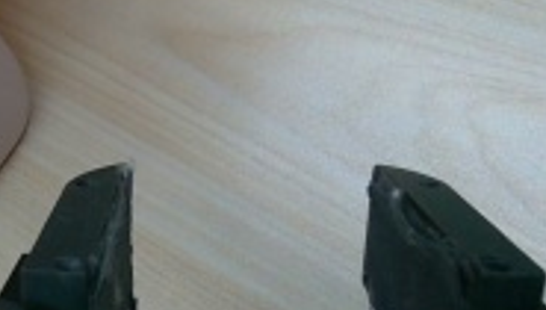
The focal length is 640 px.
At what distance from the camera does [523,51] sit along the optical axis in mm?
176

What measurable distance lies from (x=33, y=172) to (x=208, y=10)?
70mm

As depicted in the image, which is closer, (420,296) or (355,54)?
(420,296)

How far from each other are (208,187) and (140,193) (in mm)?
18

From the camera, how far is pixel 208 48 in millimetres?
186

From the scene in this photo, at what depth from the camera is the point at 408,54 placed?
179 millimetres

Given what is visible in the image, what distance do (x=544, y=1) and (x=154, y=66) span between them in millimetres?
107

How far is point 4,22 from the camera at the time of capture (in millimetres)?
198

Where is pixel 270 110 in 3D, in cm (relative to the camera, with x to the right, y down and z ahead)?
(-0.1, -1.2, 17.6)

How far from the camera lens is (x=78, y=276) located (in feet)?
0.233

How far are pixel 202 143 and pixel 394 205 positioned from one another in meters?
0.089

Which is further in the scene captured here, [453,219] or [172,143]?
[172,143]

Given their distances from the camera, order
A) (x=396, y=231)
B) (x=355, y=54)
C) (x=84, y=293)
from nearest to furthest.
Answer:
(x=84, y=293) → (x=396, y=231) → (x=355, y=54)

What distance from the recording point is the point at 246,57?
7.22 inches

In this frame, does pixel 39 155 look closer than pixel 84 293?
No

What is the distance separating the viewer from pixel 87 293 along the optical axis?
0.071m

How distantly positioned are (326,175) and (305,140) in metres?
0.011

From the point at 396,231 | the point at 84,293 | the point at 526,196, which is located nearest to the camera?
the point at 84,293

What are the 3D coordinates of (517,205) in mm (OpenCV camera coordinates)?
(57, 12, 159)

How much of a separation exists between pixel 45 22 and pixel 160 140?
59 millimetres

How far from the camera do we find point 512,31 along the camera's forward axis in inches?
7.05

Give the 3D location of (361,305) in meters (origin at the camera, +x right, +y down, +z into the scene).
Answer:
(0.020, 0.035, 0.152)

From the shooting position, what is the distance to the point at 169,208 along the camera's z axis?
0.166 m
